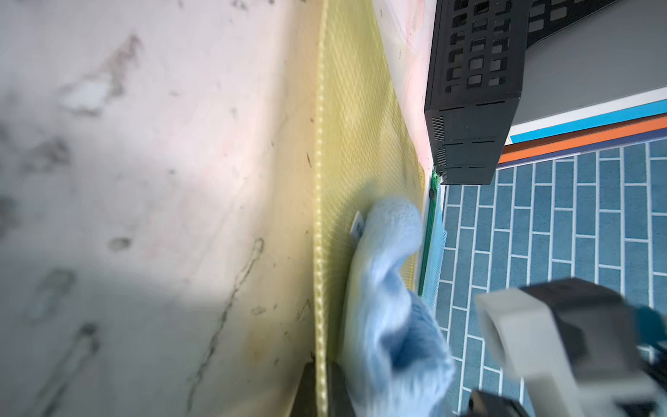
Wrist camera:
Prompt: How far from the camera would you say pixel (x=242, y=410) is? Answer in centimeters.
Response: 6.6

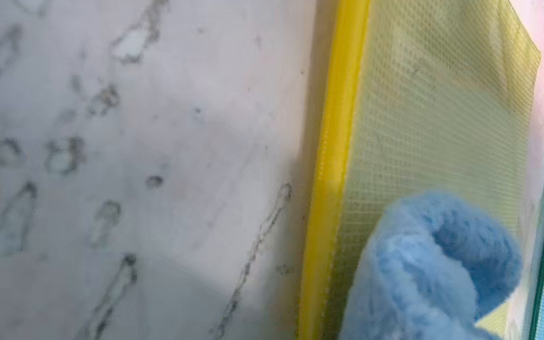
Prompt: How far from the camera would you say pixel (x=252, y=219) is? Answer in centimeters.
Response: 8.3

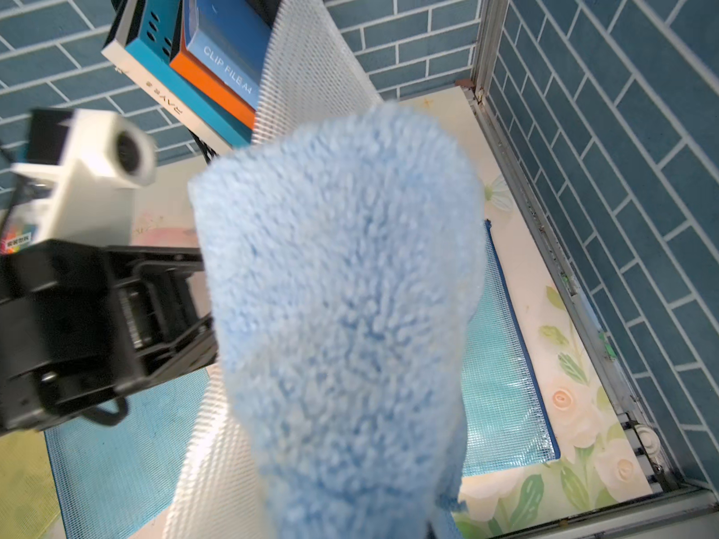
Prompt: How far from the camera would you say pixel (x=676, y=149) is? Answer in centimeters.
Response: 30.4

